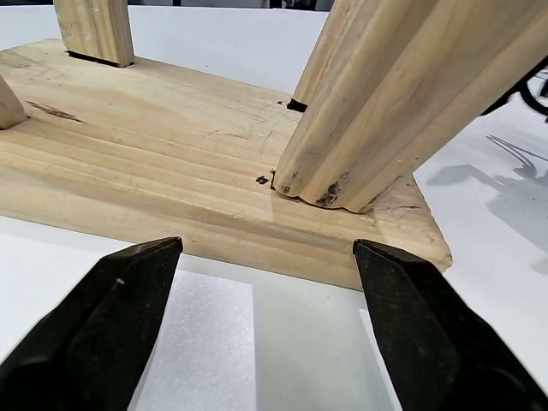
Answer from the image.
1. From this vantage point, how far off is the spot at column 139, row 280, in inches? Roughly is fine. Format: JSON
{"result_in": 3}
2. From this vantage point, how far off is the legs @ column 402, row 103, in inches? Roughly is fine. Format: JSON
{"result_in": 3}
3. From this vantage point, how far off is the spot at column 39, row 112, in inches? Roughly is fine. Format: JSON
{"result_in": 5}
4. From this vantage point, how far off is the spot at column 265, row 260, in inches? Roughly is fine. Format: JSON
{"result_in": 4}
5. From this vantage point, how far off is the spot at column 105, row 177, in inches? Roughly is fine. Format: JSON
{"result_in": 4}
